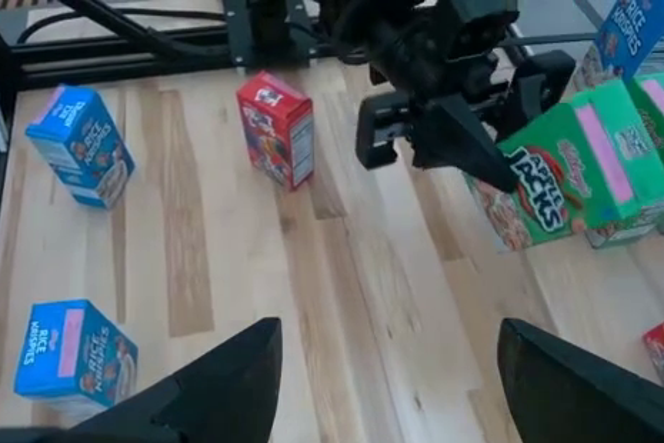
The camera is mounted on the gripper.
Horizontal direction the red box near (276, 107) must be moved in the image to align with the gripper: right.
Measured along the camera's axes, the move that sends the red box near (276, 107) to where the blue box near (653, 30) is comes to 32.7 cm to the right, 2.8 cm up and 11.1 cm back.
